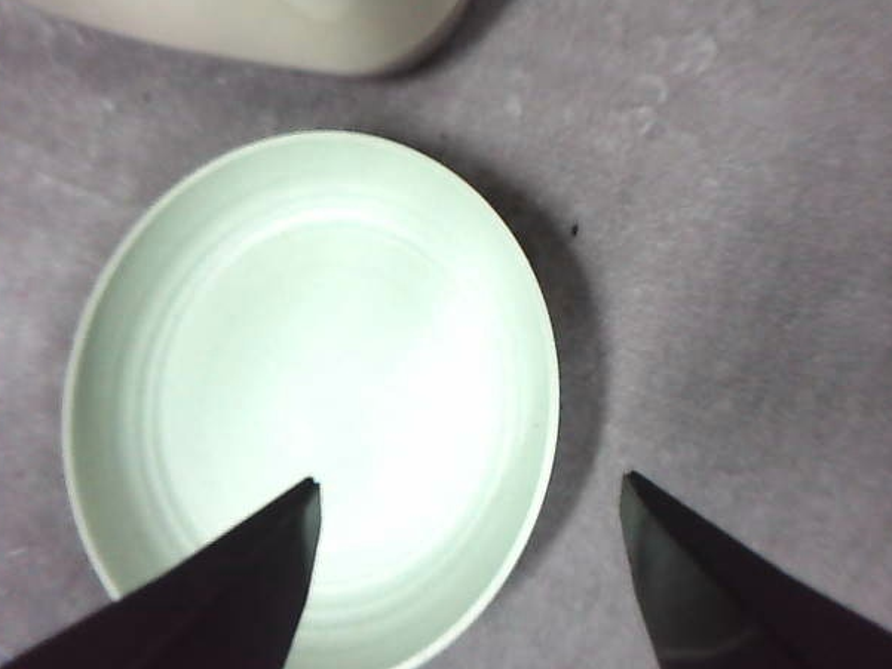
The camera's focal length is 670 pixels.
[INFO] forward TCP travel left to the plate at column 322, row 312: 14.5 cm
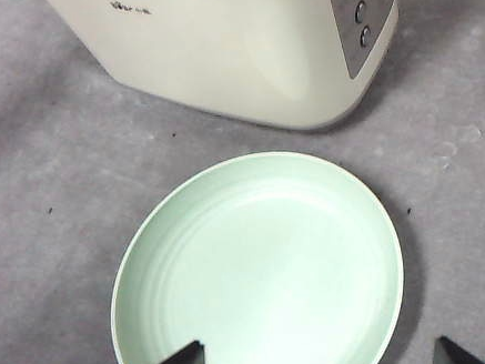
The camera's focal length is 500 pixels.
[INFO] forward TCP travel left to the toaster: 22.3 cm
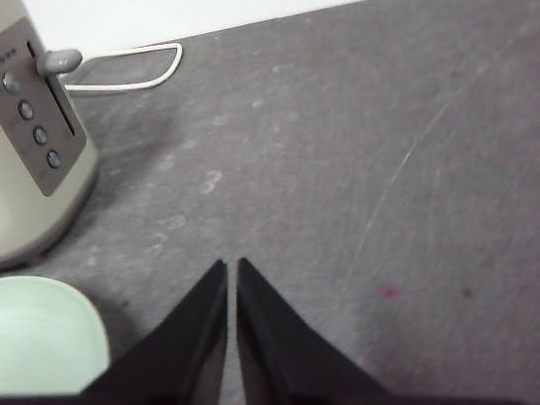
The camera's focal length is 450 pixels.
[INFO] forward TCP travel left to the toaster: 17.3 cm
